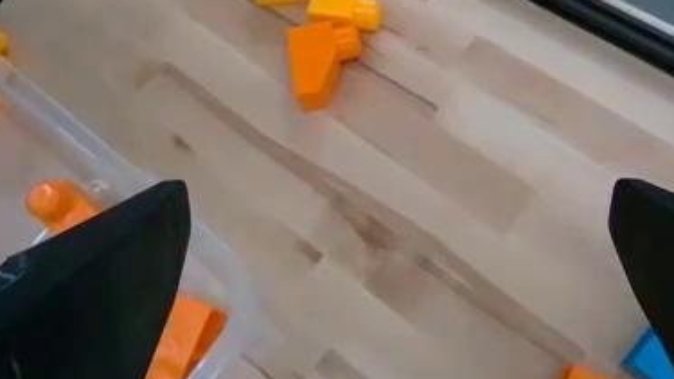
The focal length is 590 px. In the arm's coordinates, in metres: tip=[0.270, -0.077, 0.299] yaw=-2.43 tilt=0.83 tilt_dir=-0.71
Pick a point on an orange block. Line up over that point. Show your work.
Orange block: pixel (322, 44)
Going straight down, the gripper lands at: (449, 347)
Error right in the picture: about -0.088 m
Error up in the picture: about 0.225 m
Picture right, in the arm's axes = (cos(yaw), sin(yaw)) = (cos(-2.43), sin(-2.43)) = (-0.757, -0.653)
Picture up, in the arm's axes = (-sin(yaw), cos(yaw)) = (0.653, -0.757)
Move = error right * picture right + error up * picture up = -0.088 * (-0.757, -0.653) + 0.225 * (0.653, -0.757) = (0.214, -0.113) m
Target = tip + move = (0.270, -0.077) + (0.214, -0.113) = (0.484, -0.190) m
Distance to move = sqrt(0.214^2 + (-0.113)^2) = 0.242 m
Already lined up (within 0.02 m)? 0.242 >= 0.02, so no
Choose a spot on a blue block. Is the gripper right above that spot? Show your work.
Blue block: pixel (646, 363)
Going straight down, the gripper lands at: (449, 347)
Error right in the picture: about 0.114 m
Error up in the picture: about -0.013 m
Picture right, in the arm's axes = (cos(yaw), sin(yaw)) = (cos(-2.43), sin(-2.43)) = (-0.757, -0.653)
Picture up, in the arm's axes = (-sin(yaw), cos(yaw)) = (0.653, -0.757)
Move = error right * picture right + error up * picture up = 0.114 * (-0.757, -0.653) + (-0.013) * (0.653, -0.757) = (-0.095, -0.065) m
Target = tip + move = (0.270, -0.077) + (-0.095, -0.065) = (0.175, -0.142) m
Distance to move = sqrt((-0.095)^2 + (-0.065)^2) = 0.115 m
Lined up (within 0.02 m)? 0.115 >= 0.02, so no
